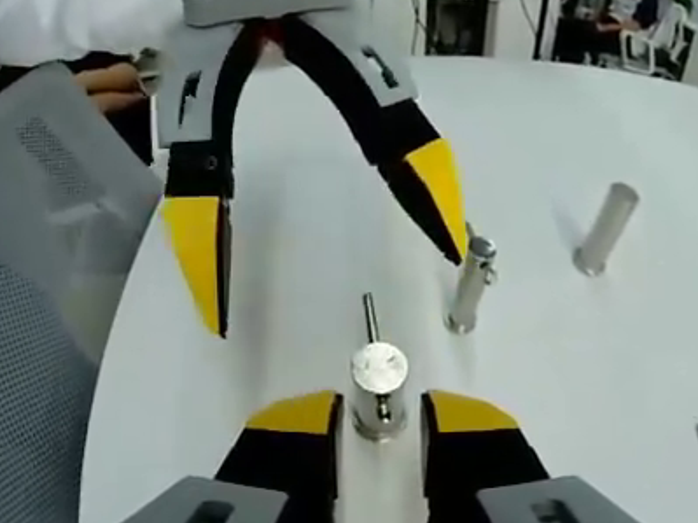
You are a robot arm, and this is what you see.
How far does the camera sit from the point at (196, 105)?
[A] 12 centimetres
[B] 6 centimetres
[C] 3 centimetres
[A]
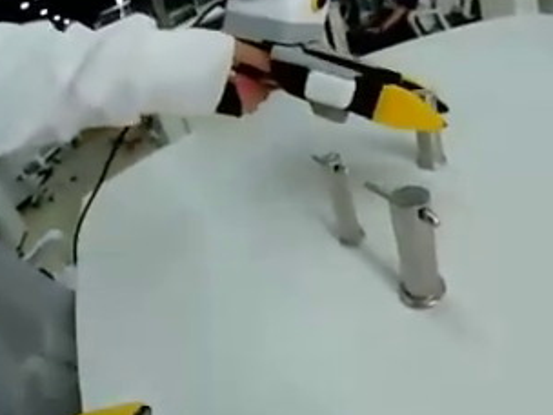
How far does the camera sit from the point at (71, 306)?
[A] 33 centimetres
[B] 52 centimetres
[A]
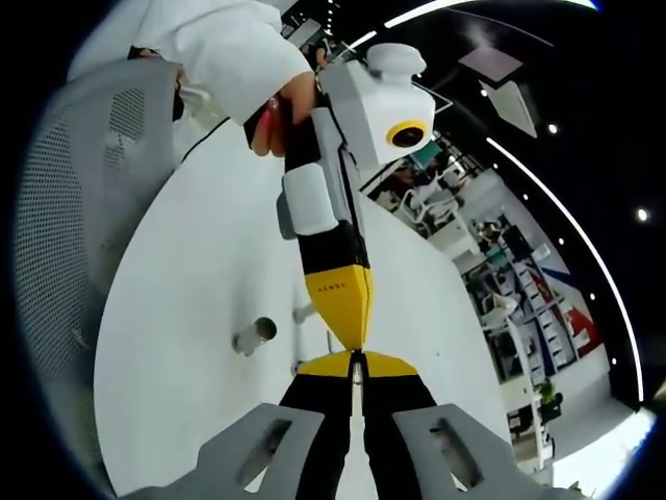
How far does the camera sit from the point at (468, 273)?
[A] 1646 centimetres
[B] 3506 centimetres
[C] 363 centimetres
[D] 773 centimetres
[C]
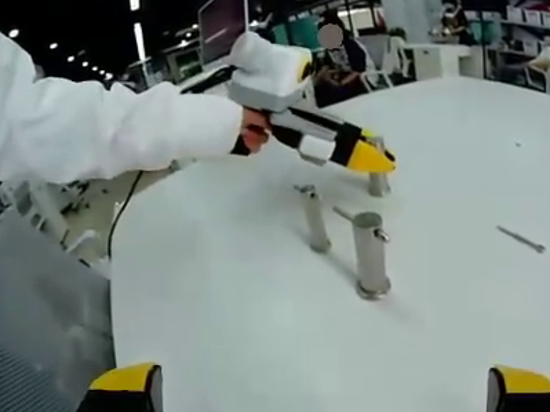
How far does the camera sit from the point at (429, 65)?
[A] 153 centimetres
[B] 276 centimetres
[B]
